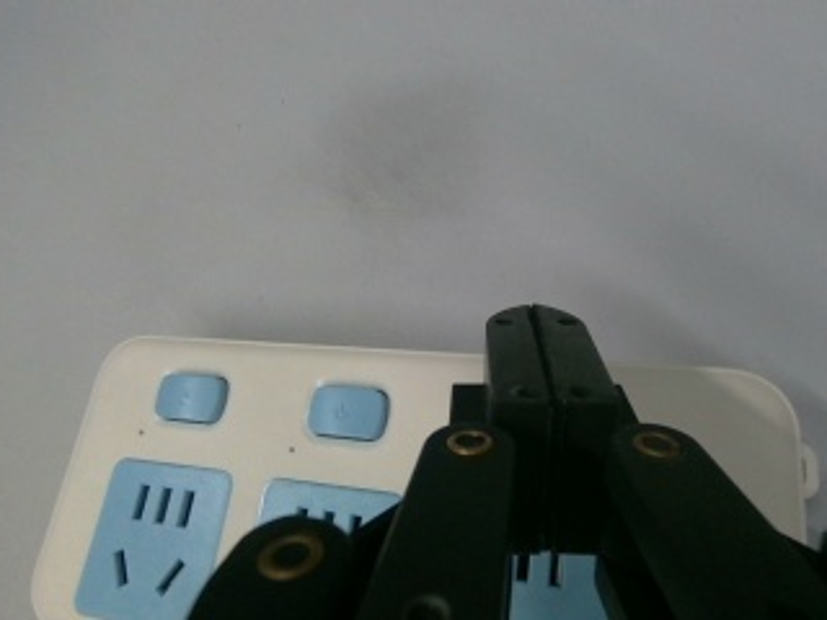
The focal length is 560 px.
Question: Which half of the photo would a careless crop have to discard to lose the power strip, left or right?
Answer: left

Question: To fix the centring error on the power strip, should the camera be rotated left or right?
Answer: left

